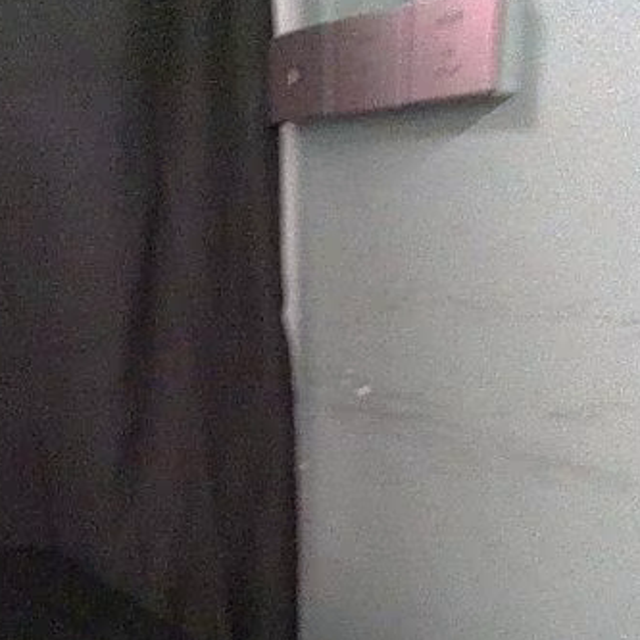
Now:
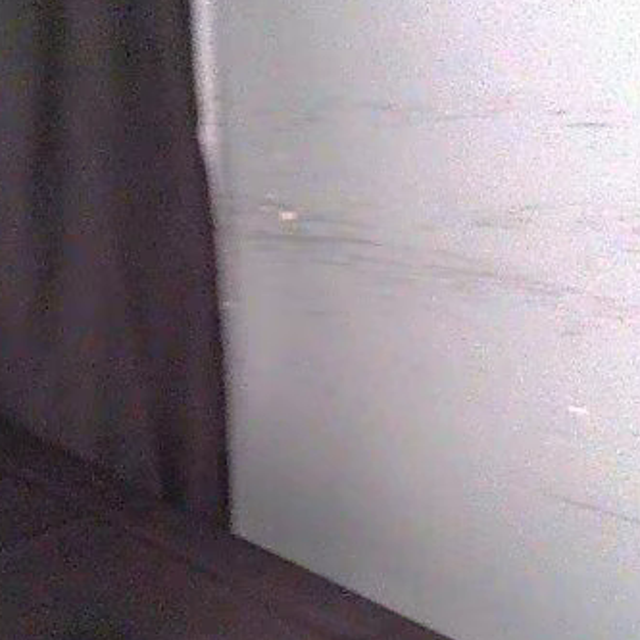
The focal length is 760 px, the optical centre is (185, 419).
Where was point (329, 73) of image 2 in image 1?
[408, 268]
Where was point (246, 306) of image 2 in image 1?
[321, 468]
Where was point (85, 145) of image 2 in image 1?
[177, 317]
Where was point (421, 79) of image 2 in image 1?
[497, 281]
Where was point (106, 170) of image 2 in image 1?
[195, 340]
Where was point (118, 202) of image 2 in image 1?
[204, 369]
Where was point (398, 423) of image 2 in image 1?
[471, 596]
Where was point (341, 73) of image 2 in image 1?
[419, 269]
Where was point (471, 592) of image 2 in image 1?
out of view
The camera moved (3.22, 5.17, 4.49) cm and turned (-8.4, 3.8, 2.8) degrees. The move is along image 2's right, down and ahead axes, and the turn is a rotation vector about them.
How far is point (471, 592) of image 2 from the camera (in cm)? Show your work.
Match in image 1: out of view, so can't triangulate
Depth by eye ~ 82.2 cm
